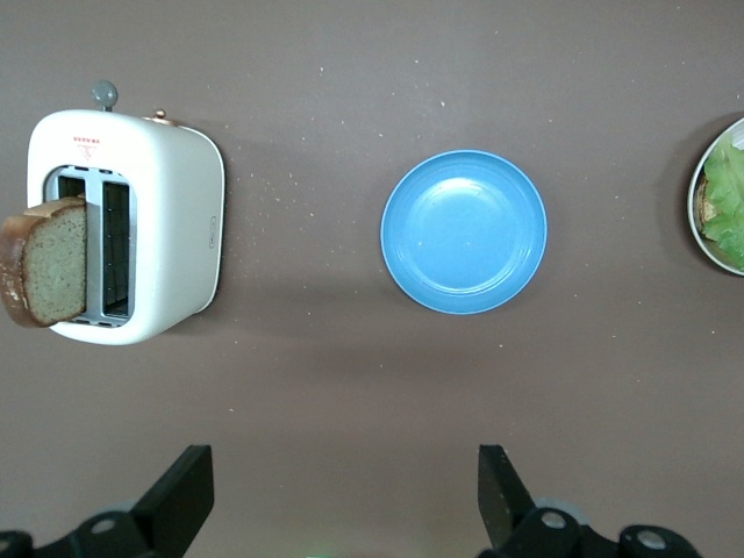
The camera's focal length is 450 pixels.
Operator: Which way, left or right, should you tell someone standing behind the camera and facing the same way to turn so the lettuce is straight ahead?
Robot: Right
Operator: Of the two upright gridlines in a rule-of-thirds overlay, which one, left or right, is closer to the lettuce?
Robot: Right
Operator: In a horizontally flipped print of this photo, which half, right or left, should you tell a friend to check for the toaster?
Robot: Right
Operator: In standard image coordinates, is the x value of the toaster less than half the image width?
Robot: Yes
